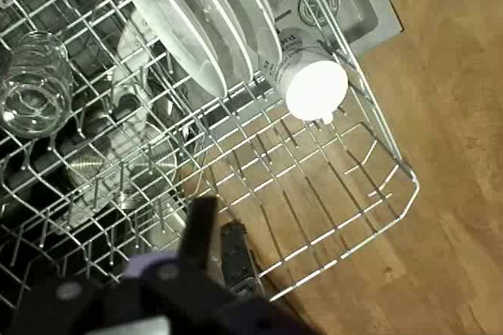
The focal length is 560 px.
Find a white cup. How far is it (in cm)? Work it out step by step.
Position in the image: (308, 78)
Edges: (284, 98), (328, 54)
Size in pixels = √((328 − 284)² + (98 − 54)²) = 62 px
Physical size ≈ 7.5 cm
Depth = focal length × physical size / size in pixels = 560 × 7.5 / 62 = 67.7 cm
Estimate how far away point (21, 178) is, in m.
0.74
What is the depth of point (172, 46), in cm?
70.3
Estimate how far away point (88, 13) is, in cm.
69.5
